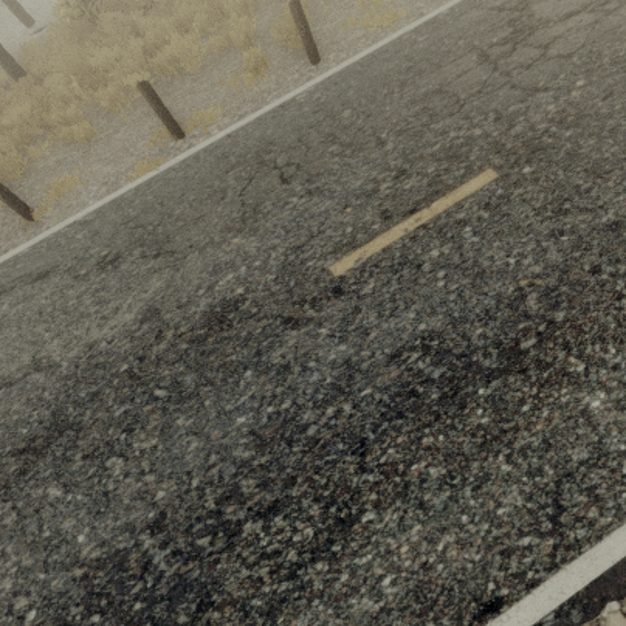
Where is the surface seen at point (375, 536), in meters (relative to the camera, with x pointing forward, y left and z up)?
(4.10, -0.54, -1.85)

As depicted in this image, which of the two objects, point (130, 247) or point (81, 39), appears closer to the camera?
point (130, 247)

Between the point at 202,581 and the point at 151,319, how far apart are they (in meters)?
2.96

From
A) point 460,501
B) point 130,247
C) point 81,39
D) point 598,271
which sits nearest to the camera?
point 460,501

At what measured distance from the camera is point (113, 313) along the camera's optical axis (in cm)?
645

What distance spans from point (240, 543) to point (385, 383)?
6.12ft

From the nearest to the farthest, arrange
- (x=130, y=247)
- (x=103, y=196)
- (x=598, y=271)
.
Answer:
(x=598, y=271) < (x=130, y=247) < (x=103, y=196)

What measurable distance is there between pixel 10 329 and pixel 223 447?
3750mm

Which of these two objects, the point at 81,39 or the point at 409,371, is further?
the point at 81,39

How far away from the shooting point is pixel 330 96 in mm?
7430

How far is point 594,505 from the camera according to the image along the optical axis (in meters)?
3.64

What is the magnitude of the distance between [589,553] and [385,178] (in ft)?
14.7

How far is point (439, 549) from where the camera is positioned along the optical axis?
3894 mm

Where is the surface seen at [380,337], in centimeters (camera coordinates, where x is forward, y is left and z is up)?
(497, -70, -24)

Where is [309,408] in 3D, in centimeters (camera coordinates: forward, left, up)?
(486, 1, -91)

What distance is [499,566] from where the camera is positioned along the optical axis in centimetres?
369

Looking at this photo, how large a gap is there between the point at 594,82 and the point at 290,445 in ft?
18.4

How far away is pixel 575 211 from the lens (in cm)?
489

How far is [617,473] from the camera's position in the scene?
3679 mm

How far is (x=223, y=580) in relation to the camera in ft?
14.4

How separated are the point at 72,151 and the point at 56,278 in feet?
10.7

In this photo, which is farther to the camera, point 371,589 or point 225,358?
point 225,358

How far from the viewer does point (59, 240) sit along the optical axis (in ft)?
25.5
